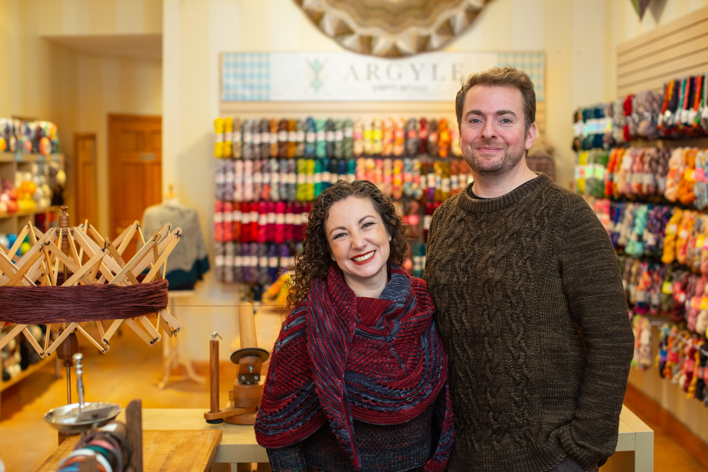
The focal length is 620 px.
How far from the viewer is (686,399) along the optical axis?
3879mm

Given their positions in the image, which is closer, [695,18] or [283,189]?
[695,18]

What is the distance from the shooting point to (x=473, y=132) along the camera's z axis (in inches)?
66.7

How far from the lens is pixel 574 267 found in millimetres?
1582

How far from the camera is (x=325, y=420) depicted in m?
1.66

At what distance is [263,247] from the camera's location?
16.7 feet

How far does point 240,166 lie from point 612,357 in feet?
12.8

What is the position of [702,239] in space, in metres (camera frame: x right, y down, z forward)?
(1.79, 0.02, 3.21)

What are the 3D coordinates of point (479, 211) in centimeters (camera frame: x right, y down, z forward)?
(35, -7, 176)

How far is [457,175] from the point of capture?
16.1ft

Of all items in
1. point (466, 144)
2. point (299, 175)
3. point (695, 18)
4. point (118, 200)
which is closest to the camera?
point (466, 144)

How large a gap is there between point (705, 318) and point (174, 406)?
9.74ft

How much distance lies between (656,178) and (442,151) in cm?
169

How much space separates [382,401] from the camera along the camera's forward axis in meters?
1.60

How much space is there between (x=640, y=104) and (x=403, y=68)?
199 cm

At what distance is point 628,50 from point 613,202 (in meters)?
1.24

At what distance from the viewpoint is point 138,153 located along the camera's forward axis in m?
7.81

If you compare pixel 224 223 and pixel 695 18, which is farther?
pixel 224 223

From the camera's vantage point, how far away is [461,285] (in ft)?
5.69

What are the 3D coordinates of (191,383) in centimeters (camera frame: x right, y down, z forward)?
(-91, 83, 350)

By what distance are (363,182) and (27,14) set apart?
575cm

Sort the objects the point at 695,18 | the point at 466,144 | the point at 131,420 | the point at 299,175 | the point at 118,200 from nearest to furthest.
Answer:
the point at 131,420 → the point at 466,144 → the point at 695,18 → the point at 299,175 → the point at 118,200
